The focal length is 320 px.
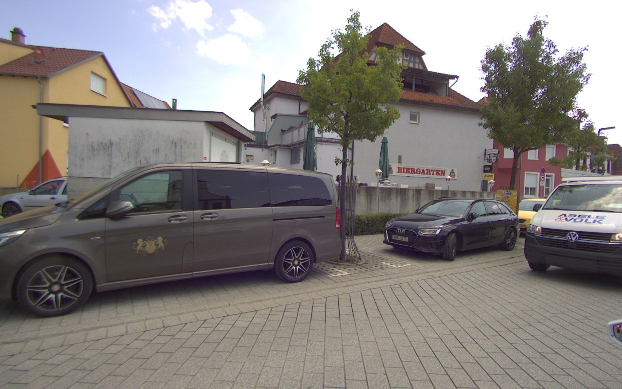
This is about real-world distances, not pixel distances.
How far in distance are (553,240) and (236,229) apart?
20.3 feet

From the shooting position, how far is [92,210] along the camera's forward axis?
157 inches

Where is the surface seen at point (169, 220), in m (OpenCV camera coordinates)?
(-1.96, 0.31, 4.35)

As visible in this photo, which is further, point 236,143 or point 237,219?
point 236,143

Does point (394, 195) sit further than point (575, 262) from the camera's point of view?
Yes

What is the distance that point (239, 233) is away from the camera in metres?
4.86

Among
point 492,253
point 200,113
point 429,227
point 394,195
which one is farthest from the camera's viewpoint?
point 394,195

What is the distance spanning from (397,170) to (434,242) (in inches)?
599

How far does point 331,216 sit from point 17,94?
71.8 ft

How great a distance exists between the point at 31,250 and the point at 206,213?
195 cm

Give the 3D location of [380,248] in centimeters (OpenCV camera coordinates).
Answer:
(174, 130, 832)

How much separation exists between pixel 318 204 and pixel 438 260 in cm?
351

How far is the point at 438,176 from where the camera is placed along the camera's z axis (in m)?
23.0

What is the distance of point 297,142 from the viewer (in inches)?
862

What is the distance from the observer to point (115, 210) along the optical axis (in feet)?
13.1

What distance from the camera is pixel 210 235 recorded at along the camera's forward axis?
464 centimetres

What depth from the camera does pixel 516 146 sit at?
961 cm

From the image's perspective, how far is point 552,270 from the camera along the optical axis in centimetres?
663

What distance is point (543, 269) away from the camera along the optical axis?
669cm

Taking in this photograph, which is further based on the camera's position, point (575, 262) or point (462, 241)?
point (462, 241)

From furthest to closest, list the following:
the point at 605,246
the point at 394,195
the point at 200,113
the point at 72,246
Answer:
the point at 394,195 > the point at 200,113 > the point at 605,246 > the point at 72,246

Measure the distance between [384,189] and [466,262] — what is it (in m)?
6.17

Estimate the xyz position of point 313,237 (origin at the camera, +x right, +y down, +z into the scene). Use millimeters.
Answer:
(7, 678, 5604)
